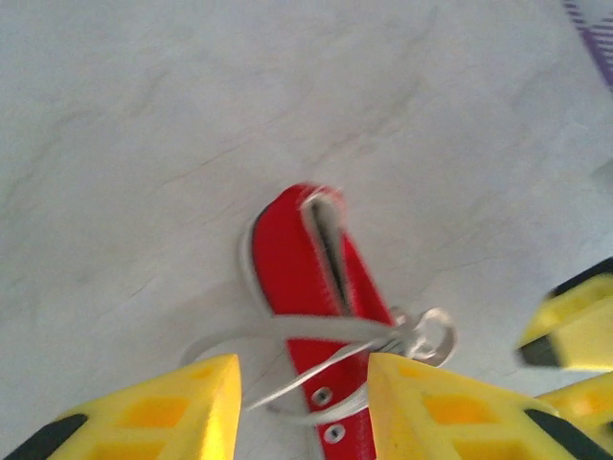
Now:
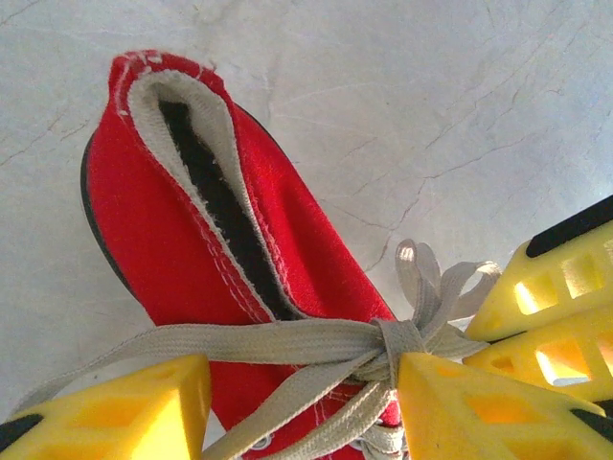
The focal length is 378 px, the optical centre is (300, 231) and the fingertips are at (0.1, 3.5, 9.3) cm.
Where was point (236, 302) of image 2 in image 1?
[325, 300]
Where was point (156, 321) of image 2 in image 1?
[275, 312]
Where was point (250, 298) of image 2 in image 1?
[332, 303]
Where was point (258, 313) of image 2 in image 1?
[335, 308]
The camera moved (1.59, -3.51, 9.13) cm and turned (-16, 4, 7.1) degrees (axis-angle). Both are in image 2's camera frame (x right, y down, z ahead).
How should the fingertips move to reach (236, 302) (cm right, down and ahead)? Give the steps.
Same point in image 1: (325, 300)
Lens distortion: small
Without the rotation = (325, 300) rotated by (16, -4, -7.1) degrees = (300, 192)
Disparity in y = 192 - 302 = -110 px
Pixels from centre = 192 - 231 = -39 px
Depth = (focal length × move down - pixels from centre × move ahead) / disparity = (378 × (-3.51) - (-39) × 9.13) / (-110) = (-1326.78 - (-356.07)) / (-110) = -970.71 / (-110) = 8.8 cm
Right of the camera = (x - centre x) × depth / focal length = (236 - 300) × 8.8 / 378 = -1.5 cm
Down from the camera = (y - centre y) × depth / focal length = (302 - 231) × 8.8 / 378 = 1.7 cm
Offset = (right, down, depth) - fingertips = (-1.5, 1.7, 8.8) - (0.1, 3.5, 9.3) = (-1.6, -1.8, -0.5) cm
Between the fingers? no
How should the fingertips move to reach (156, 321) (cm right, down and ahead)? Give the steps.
Same point in image 1: (275, 312)
Lens distortion: small
Without the rotation = (275, 312) rotated by (16, -4, -7.1) degrees = (253, 210)
Disparity in y = 210 - 321 = -111 px
Pixels from centre = 210 - 231 = -21 px
Depth = (focal length × move down - pixels from centre × move ahead) / disparity = (378 × (-3.51) - (-21) × 9.13) / (-111) = (-1326.78 - (-191.73)) / (-111) = -1135.05 / (-111) = 10.2 cm
Right of the camera = (x - centre x) × depth / focal length = (156 - 300) × 10.2 / 378 = -3.9 cm
Down from the camera = (y - centre y) × depth / focal length = (321 - 231) × 10.2 / 378 = 2.4 cm
Offset = (right, down, depth) - fingertips = (-3.9, 2.4, 10.2) - (0.1, 3.5, 9.3) = (-4.0, -1.1, 0.9) cm
Between the fingers? maybe
